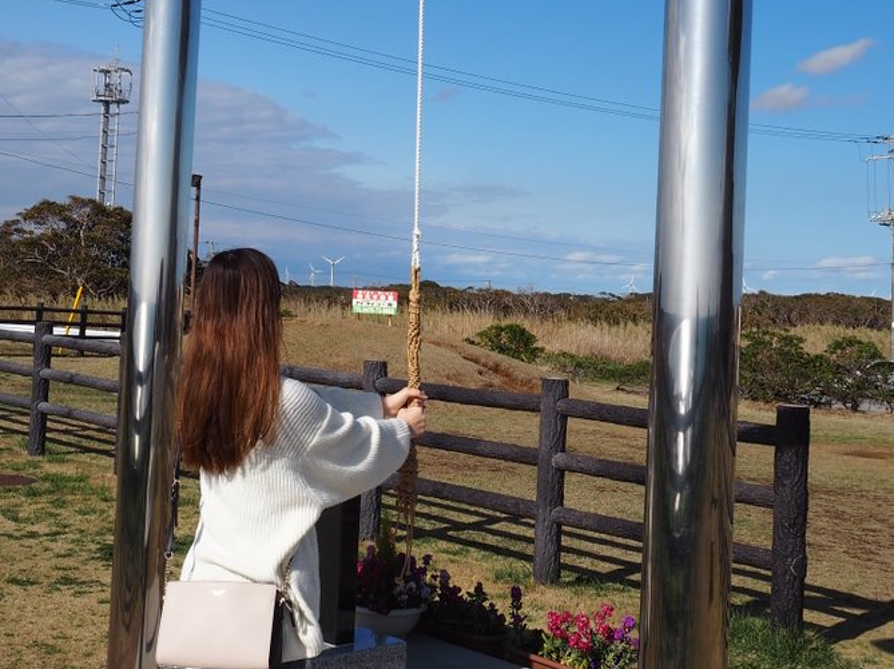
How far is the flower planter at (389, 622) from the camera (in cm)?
506.6
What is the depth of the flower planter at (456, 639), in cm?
518.8
